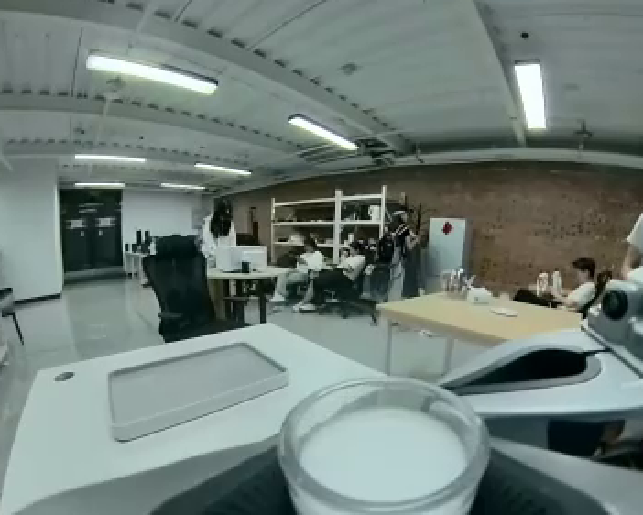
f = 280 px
* **distance from camera to the point at (268, 116):** 3.05 m.
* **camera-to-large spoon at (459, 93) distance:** Not found.
* **camera depth of the grey dish at (193, 387):** 0.42 m.
